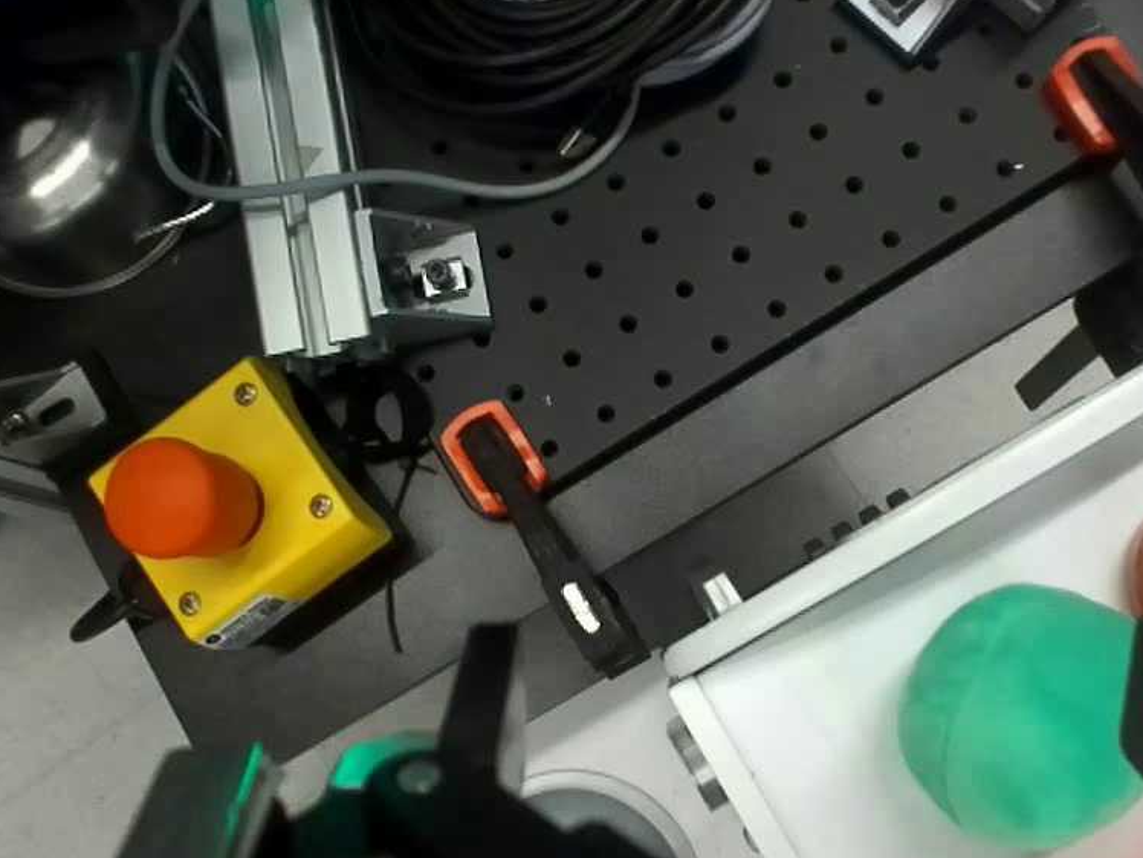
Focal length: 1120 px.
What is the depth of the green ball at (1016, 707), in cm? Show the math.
True size ≈ 6.3 cm
Endpoints: (1007, 586), (1027, 850)
Size in pixels = √((1027 - 1007)² + (850 - 586)²) = 265 px
Distance from the camera = focal length · true size / size in pixels = 1120 · 6.3 / 265 = 26.6 cm
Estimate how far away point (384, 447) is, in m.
0.44
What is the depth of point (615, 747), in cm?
70.1
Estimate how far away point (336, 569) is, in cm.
40.4
